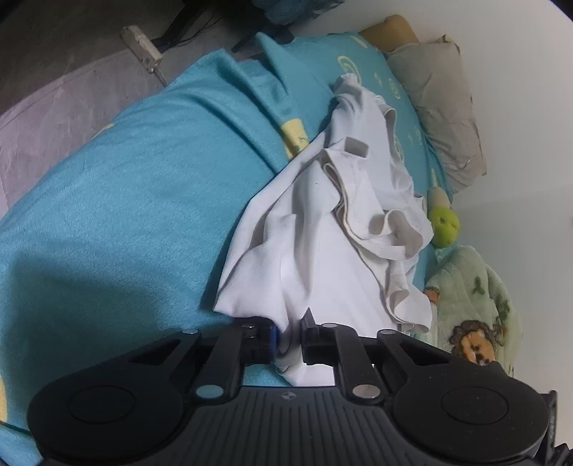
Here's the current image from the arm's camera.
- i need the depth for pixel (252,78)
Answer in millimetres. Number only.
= 224
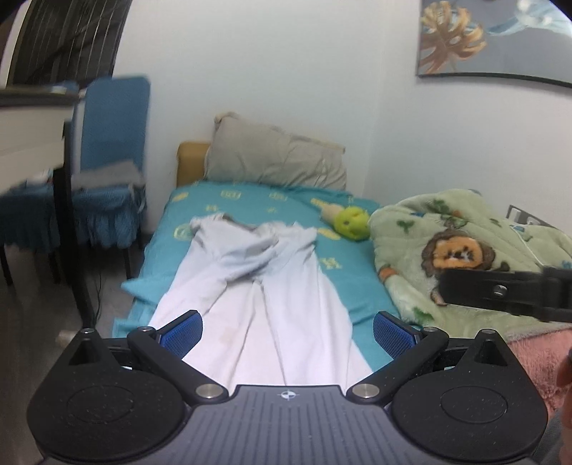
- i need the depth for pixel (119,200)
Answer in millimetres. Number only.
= 824
